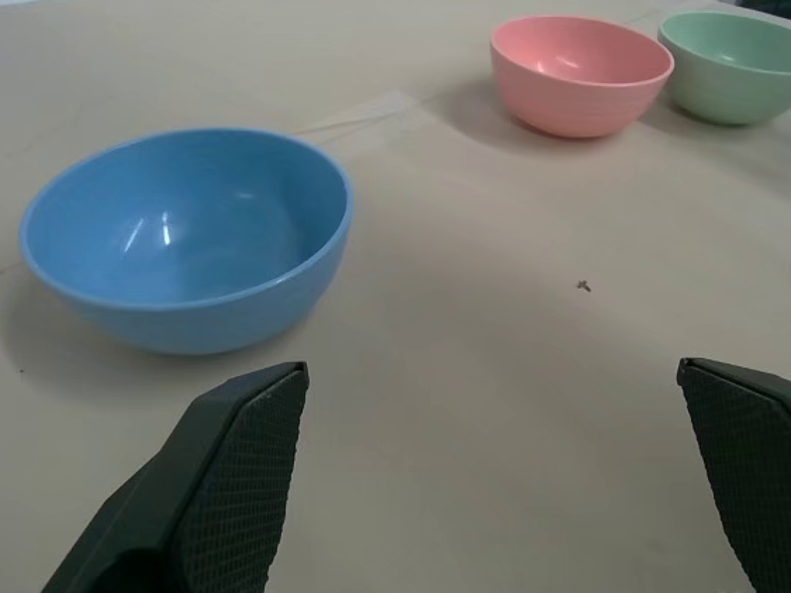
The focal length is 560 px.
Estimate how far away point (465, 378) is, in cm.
24.7
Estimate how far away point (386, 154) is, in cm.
37.7
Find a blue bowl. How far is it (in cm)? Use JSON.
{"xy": [189, 231], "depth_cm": 28.7}
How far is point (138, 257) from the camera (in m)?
0.272
